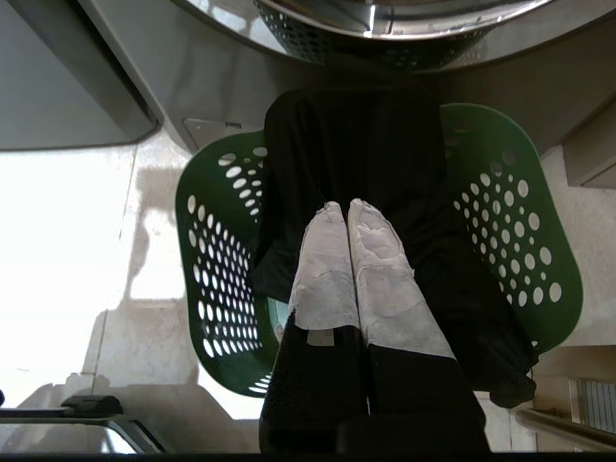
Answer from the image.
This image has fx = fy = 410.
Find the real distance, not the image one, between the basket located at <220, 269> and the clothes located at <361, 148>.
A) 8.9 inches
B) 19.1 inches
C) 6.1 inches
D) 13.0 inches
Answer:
A
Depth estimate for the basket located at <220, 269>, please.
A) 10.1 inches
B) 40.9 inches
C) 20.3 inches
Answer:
C
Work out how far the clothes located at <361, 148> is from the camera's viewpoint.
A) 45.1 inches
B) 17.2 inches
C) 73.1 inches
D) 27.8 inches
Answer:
B
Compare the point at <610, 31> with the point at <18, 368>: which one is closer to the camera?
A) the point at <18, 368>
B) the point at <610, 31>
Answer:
B
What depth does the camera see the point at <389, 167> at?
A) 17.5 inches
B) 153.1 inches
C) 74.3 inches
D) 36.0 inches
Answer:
A
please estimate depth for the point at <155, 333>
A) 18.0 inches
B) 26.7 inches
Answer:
B
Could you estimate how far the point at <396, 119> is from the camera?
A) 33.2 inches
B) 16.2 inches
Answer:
B
